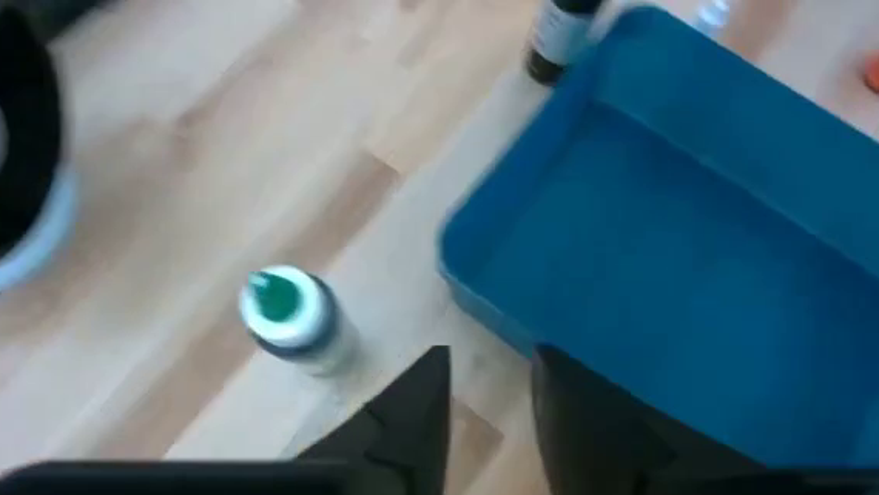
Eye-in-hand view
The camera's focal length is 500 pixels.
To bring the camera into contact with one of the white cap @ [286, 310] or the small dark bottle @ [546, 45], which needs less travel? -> the white cap
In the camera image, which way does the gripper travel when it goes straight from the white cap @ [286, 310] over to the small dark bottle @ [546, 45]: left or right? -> right
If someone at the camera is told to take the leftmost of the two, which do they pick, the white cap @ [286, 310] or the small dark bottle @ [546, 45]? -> the white cap
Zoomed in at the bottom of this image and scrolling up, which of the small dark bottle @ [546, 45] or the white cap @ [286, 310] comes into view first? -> the white cap
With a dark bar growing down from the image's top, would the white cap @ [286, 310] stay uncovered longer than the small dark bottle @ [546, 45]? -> yes
